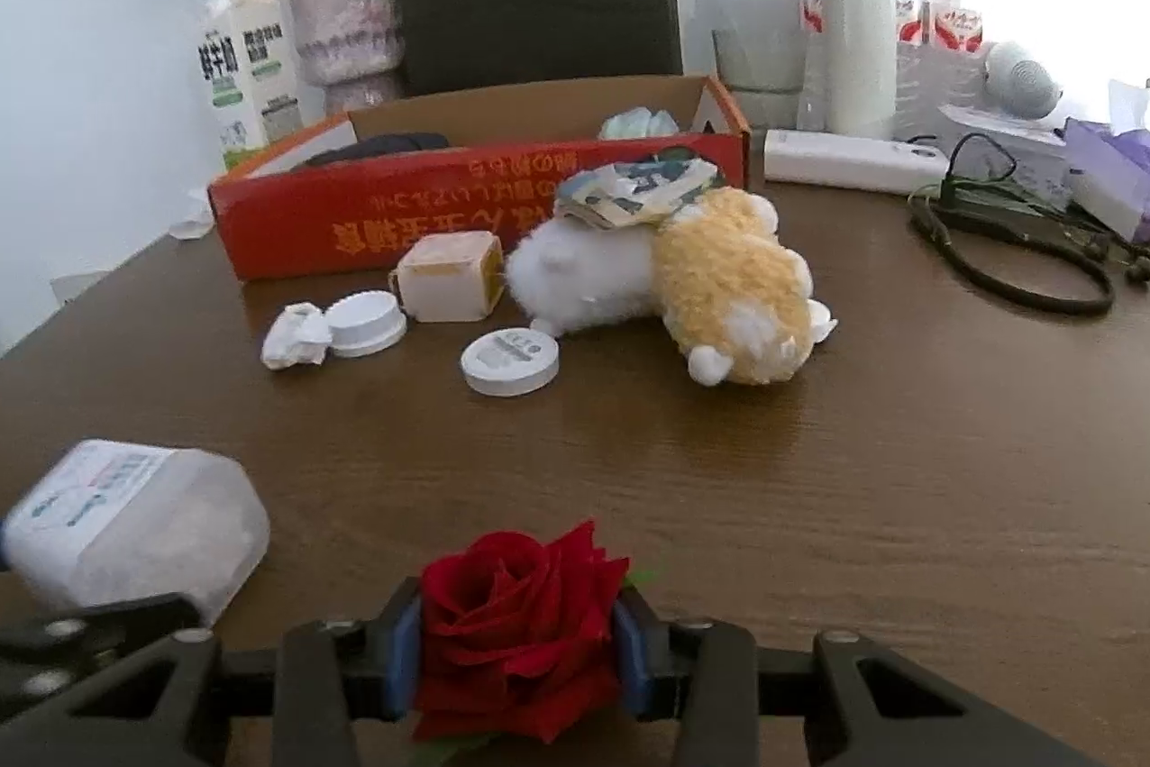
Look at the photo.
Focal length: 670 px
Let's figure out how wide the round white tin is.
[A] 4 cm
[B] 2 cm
[A]

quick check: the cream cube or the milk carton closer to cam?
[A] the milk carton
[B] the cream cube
[B]

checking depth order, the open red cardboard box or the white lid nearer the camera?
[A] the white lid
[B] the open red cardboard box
[A]

